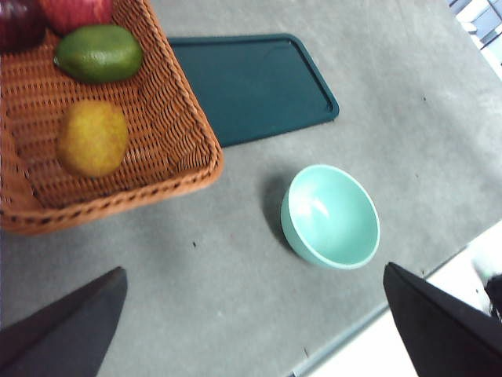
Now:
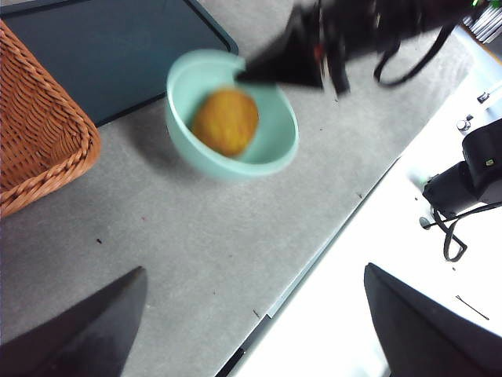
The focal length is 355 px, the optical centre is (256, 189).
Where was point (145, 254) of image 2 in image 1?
[226, 266]
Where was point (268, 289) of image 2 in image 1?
[321, 333]
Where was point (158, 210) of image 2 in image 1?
[244, 232]
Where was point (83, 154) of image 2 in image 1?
[209, 171]
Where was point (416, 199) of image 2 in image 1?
[477, 291]
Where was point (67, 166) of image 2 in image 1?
[196, 178]
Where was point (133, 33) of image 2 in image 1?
[257, 79]
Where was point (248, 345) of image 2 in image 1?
out of view
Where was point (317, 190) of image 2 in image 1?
[383, 254]
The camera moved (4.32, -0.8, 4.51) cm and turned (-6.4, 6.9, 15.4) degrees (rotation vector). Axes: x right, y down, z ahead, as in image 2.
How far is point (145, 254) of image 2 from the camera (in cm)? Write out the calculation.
Same point in image 1: (226, 266)
Lens distortion: small
With the camera's turn undone = (226, 266) rotated by (6.4, -6.9, -15.4) degrees = (200, 237)
Parallax in x = 200 - 145 = 55 px
Pixels from centre = 200 - 256 = -56 px
Depth = (focal length * move right - pixels from centre * move ahead) / parallax = (355 * 4.32 - (-56) * 4.51) / 55 = (1533.6 - (-252.56)) / 55 = 1786.16 / 55 = 32.5 cm
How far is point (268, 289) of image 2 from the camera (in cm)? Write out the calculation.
Same point in image 1: (321, 333)
Lens distortion: small
With the camera's turn undone = (321, 333) rotated by (6.4, -6.9, -15.4) degrees = (305, 271)
Parallax in x = 305 - 268 = 37 px
Pixels from centre = 305 - 256 = 49 px
Depth = (focal length * move right - pixels from centre * move ahead) / parallax = (355 * 4.32 - 49 * 4.51) / 37 = (1533.6 - 220.99) / 37 = 1312.61 / 37 = 35.5 cm
